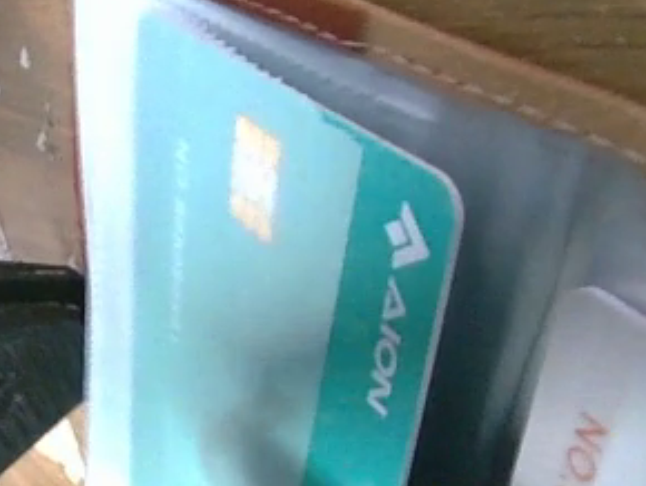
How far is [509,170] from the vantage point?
7.4 cm

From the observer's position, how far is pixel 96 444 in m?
0.139

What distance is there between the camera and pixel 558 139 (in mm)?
71

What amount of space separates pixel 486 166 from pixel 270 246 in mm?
23

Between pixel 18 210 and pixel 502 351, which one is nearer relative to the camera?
pixel 502 351

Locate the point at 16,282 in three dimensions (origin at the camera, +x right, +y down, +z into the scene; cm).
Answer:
(-5.4, 0.7, 14.8)

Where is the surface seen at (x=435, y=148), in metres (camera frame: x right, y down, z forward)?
(0.010, -0.008, 0.078)

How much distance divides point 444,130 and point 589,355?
23 mm

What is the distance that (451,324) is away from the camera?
0.081m

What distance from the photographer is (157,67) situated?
0.099 metres

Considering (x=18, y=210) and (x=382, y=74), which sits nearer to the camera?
(x=382, y=74)

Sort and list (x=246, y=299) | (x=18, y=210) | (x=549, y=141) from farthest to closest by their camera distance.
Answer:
(x=18, y=210), (x=246, y=299), (x=549, y=141)

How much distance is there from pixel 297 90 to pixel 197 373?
0.123ft

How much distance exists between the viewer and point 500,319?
76 millimetres

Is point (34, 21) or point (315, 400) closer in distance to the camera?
point (315, 400)

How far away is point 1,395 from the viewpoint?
141mm

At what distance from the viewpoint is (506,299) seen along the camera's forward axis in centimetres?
7.5

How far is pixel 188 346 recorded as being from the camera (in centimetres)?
10.6

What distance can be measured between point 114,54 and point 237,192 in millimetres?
29

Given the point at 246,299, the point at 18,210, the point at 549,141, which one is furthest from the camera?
the point at 18,210

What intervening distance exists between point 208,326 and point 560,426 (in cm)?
4.4

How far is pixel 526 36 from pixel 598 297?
0.023 meters

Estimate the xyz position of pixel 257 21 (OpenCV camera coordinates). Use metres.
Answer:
(-0.007, -0.024, 0.093)
